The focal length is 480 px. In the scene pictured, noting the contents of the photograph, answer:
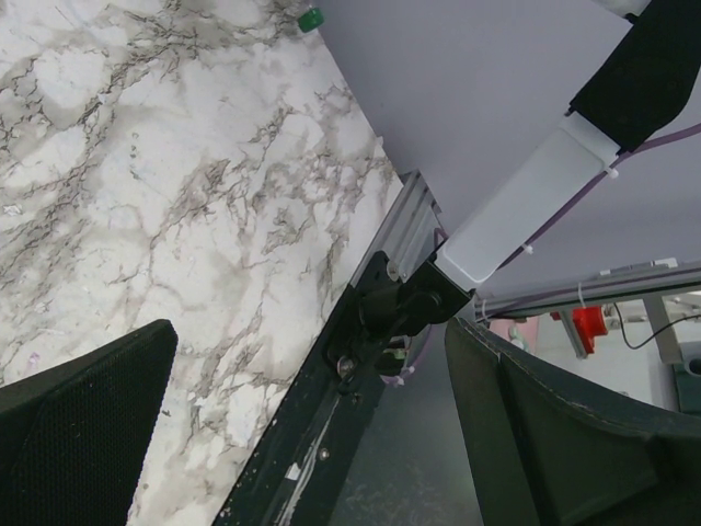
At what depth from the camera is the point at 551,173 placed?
409mm

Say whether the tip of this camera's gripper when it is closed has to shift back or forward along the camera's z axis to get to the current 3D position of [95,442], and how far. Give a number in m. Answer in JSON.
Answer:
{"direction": "back", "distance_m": 0.052}

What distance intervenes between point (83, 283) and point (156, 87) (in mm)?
195

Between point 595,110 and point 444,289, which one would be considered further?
point 444,289

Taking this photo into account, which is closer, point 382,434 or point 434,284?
point 434,284

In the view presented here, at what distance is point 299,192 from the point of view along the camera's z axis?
556 millimetres

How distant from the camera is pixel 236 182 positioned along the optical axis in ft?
1.57

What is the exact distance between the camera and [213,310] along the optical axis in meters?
0.42

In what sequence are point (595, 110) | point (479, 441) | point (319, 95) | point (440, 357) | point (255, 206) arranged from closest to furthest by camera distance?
point (479, 441)
point (595, 110)
point (255, 206)
point (319, 95)
point (440, 357)

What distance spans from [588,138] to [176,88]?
1.197 ft

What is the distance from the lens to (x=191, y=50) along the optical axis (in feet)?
1.53

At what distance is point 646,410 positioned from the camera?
79 mm

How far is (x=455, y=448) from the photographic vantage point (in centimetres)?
72.5

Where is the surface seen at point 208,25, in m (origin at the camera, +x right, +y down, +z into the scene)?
(-0.149, -0.249, 0.492)

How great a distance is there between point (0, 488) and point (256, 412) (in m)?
0.39

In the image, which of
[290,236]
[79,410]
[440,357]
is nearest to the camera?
[79,410]

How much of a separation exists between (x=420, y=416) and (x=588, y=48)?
527 millimetres

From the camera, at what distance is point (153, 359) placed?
0.425 feet

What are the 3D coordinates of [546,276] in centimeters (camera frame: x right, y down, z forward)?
(34.2, 2.4, 84.5)

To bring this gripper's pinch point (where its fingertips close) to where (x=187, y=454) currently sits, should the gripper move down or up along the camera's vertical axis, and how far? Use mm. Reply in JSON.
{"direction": "down", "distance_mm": 133}

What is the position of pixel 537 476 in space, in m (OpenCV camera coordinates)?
(0.034, 0.039, 0.088)

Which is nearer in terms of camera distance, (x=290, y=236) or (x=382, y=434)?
(x=290, y=236)

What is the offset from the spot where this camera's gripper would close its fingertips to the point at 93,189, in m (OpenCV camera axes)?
(-0.185, -0.077, 0.208)

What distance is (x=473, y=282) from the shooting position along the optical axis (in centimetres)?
48.3

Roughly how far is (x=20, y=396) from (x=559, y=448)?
0.312ft

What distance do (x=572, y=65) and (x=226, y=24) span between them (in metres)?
0.44

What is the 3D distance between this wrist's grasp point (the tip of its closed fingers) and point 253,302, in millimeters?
326
